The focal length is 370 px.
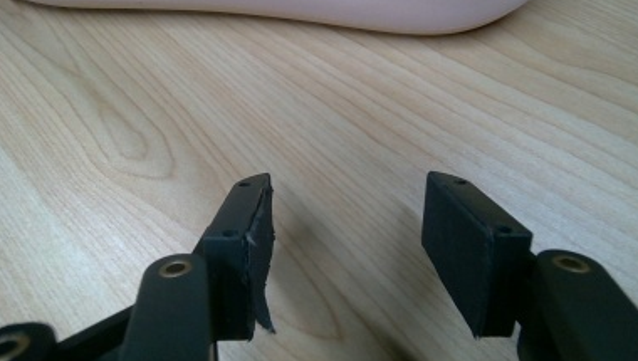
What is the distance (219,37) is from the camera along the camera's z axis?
0.487 ft

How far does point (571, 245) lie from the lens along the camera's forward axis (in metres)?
0.10

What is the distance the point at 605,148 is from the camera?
0.380 feet

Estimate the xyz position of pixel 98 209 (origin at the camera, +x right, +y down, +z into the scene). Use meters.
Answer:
(-0.075, 0.010, 0.123)

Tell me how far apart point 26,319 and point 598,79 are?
0.664ft

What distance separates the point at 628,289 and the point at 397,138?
0.08 m

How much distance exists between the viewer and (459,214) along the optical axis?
0.08 metres

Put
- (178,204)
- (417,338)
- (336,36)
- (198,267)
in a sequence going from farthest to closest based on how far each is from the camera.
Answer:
(336,36) > (178,204) > (417,338) > (198,267)

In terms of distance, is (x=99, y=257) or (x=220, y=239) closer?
(x=220, y=239)

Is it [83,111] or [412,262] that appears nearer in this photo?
[412,262]

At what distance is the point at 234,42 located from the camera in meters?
0.15

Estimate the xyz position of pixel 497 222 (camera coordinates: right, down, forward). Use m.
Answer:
(0.034, 0.008, 0.069)

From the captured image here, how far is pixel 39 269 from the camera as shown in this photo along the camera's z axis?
0.381 ft

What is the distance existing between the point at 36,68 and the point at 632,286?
8.79 inches

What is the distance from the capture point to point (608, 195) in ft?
0.36

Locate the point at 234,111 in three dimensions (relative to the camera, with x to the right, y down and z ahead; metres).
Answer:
(-0.031, -0.025, 0.134)

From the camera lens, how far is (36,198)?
12.6 centimetres

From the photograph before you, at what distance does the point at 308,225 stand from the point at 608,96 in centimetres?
11.1

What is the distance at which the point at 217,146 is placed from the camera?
12.8 centimetres

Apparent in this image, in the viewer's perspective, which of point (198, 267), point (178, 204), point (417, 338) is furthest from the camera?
point (178, 204)

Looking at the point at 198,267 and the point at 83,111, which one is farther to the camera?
the point at 83,111

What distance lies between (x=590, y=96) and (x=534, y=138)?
27 millimetres

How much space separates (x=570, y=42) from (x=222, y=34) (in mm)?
134
